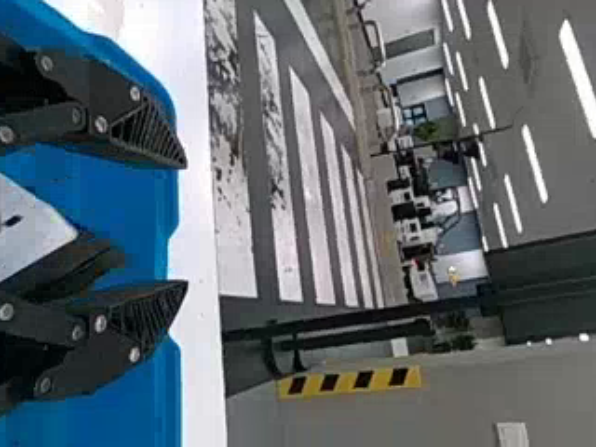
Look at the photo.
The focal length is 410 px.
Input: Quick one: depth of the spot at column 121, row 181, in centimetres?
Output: 31.5 centimetres from the camera.
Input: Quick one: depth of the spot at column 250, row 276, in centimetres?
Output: 226.1 centimetres from the camera.
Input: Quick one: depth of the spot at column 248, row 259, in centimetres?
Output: 228.3 centimetres from the camera.
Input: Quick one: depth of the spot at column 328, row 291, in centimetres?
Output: 360.6 centimetres from the camera.
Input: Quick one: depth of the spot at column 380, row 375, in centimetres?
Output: 212.0 centimetres from the camera.
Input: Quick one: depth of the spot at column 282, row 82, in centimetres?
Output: 349.1 centimetres from the camera.
